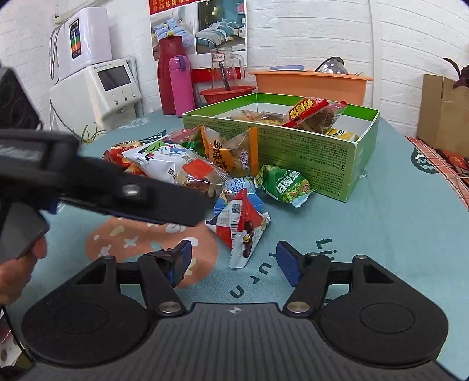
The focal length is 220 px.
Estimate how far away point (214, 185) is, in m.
0.206
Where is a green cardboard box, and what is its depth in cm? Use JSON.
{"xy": [308, 152], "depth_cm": 21.6}
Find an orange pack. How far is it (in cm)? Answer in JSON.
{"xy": [231, 152], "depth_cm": 22.9}
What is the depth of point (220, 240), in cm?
18.9
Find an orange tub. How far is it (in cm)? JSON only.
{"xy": [310, 85], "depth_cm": 43.8}
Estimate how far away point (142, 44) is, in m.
0.707
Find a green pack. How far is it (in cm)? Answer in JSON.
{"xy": [285, 184], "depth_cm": 20.5}
